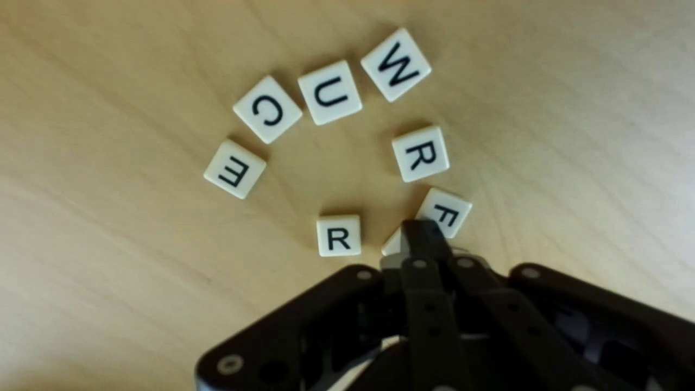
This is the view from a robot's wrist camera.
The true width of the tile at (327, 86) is 1.8 cm.
